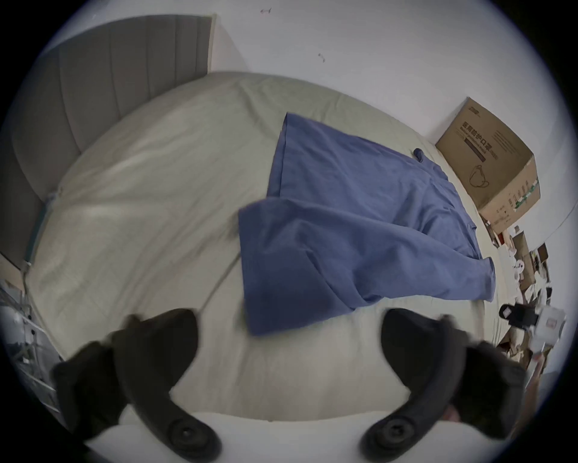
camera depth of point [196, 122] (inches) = 10.4
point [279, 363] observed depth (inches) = 4.6
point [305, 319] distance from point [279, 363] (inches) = 1.8
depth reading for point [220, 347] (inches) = 4.5
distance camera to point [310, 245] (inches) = 6.6
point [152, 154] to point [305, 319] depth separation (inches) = 2.8
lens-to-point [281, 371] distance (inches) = 4.5
